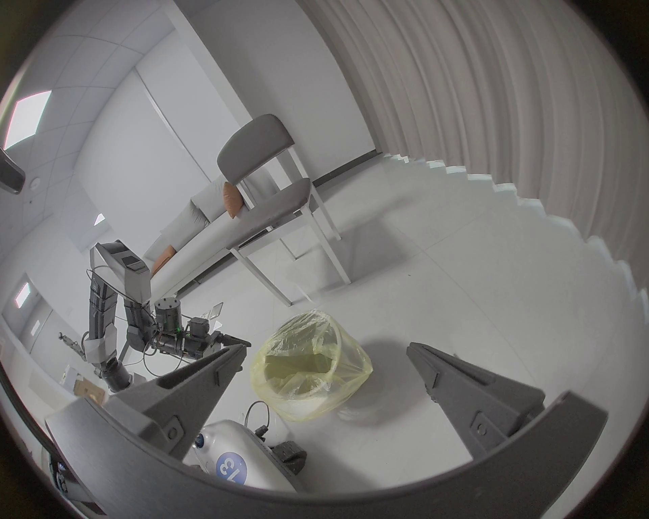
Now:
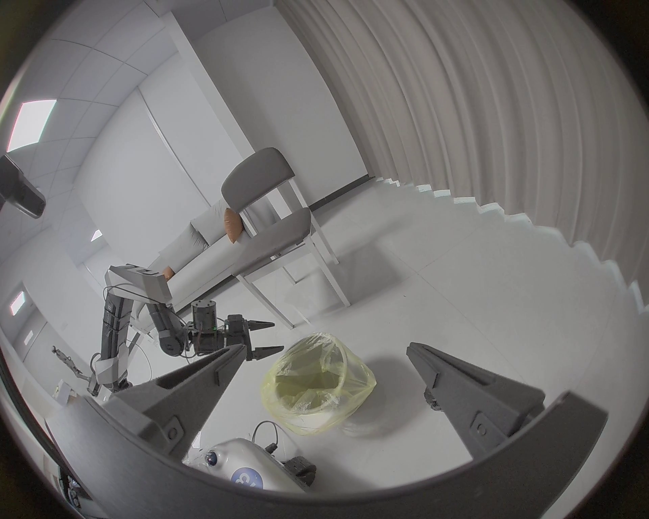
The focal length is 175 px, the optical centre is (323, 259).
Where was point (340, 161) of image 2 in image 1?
[346, 135]
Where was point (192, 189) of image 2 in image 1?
[192, 165]
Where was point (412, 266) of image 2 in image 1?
[419, 244]
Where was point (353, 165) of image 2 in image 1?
[360, 138]
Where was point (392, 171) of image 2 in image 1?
[401, 145]
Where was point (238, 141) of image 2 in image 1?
[239, 114]
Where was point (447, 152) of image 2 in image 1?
[460, 126]
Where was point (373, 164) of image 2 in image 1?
[381, 139]
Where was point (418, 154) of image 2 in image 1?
[429, 128]
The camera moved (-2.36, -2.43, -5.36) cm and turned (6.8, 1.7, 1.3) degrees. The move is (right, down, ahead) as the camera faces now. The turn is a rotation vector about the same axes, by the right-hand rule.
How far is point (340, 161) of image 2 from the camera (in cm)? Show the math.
Same point in image 1: (346, 135)
Lens distortion: too large to triangulate
Depth by eye ≈ 216.2 cm
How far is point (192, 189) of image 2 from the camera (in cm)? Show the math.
Same point in image 1: (192, 165)
Lens distortion: too large to triangulate
Depth by eye ≈ 188.1 cm
